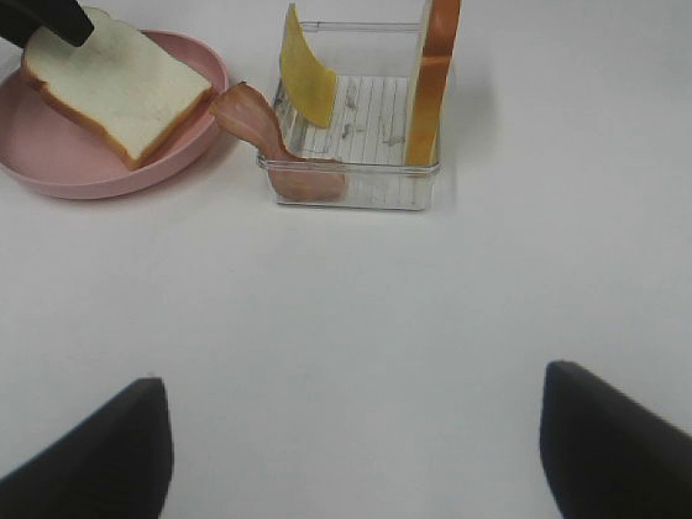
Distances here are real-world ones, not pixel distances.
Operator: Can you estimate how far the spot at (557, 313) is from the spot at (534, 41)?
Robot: about 0.320 m
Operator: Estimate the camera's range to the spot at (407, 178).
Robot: about 0.444 m
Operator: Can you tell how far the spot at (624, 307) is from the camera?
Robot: about 0.408 m
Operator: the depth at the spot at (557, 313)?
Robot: about 0.407 m
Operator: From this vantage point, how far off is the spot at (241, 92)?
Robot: about 0.446 m
